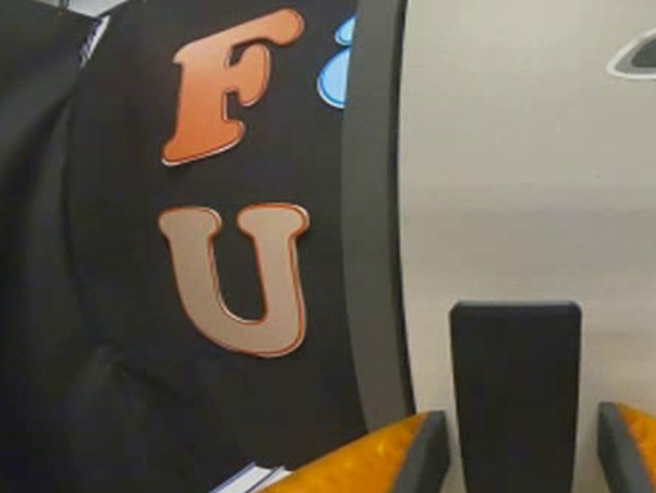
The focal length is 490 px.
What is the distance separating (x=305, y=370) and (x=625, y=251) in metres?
0.665

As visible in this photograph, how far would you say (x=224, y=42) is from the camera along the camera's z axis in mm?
890

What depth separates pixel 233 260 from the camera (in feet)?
2.582

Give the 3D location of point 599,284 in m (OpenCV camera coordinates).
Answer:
(0.072, 0.012, 0.117)

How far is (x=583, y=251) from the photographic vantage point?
0.387 feet

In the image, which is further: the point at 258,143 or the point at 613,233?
the point at 258,143

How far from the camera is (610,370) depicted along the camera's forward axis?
0.118m

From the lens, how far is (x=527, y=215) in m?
0.123

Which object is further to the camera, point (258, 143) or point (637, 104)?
point (258, 143)

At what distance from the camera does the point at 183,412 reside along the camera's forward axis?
2.798ft

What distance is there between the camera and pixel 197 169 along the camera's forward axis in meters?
0.854

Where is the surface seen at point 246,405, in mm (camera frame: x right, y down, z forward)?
(-154, 293, 787)

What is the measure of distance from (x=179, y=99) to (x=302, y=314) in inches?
21.18

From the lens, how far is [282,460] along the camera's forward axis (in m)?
0.760

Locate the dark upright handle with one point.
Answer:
[515,432]

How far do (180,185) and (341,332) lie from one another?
0.424m

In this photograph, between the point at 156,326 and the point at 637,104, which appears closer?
the point at 637,104

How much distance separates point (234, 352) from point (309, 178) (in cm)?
33.9
